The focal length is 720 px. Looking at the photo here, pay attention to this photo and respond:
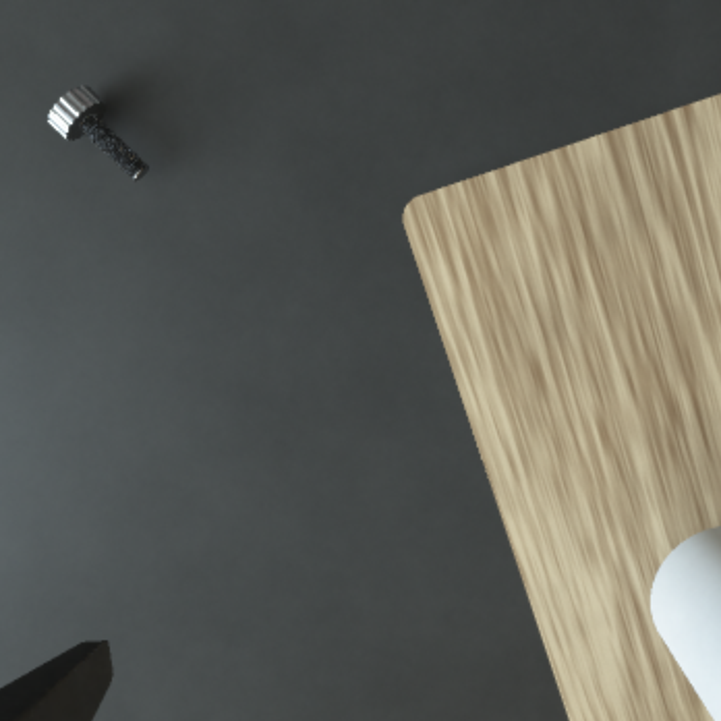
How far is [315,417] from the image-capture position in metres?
0.298

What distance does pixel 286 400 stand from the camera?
297 mm

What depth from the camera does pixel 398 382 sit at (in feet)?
0.964

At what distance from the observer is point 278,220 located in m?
0.282

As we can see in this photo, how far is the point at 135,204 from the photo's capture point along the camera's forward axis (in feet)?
0.929

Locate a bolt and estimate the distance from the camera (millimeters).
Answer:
[88, 121], 265 millimeters

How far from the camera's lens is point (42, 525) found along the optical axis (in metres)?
0.313

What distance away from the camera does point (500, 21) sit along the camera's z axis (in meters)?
0.263

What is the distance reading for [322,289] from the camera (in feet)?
0.942

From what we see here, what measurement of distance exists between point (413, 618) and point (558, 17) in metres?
0.254

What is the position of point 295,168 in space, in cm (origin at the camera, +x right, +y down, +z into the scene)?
(-2.5, -7.4, 27.8)

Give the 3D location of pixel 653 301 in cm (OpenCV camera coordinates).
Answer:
(11.9, -2.4, 28.1)
